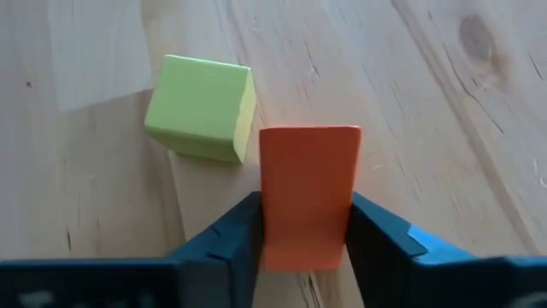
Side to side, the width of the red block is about 30 mm.
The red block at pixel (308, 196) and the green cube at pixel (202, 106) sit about 45 mm from each other.
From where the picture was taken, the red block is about 90 mm away.
